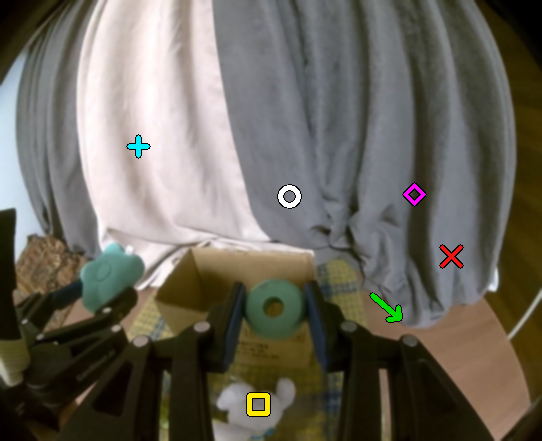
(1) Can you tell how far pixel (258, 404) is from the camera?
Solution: About 21.1 centimeters.
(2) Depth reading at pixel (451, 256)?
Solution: About 33.4 centimeters from the camera.
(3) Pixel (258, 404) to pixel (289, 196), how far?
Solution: 37.9 centimeters
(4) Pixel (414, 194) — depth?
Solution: About 40.9 centimeters from the camera.
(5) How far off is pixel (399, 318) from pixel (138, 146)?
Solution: About 70.6 centimeters, straight-line.
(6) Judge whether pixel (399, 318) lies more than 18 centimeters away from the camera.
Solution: Yep.
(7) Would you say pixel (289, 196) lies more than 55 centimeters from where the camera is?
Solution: Nope.
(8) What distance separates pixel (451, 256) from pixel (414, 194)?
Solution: My estimate is 17.1 centimeters.
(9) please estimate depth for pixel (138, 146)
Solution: Its depth is about 37.6 centimeters.
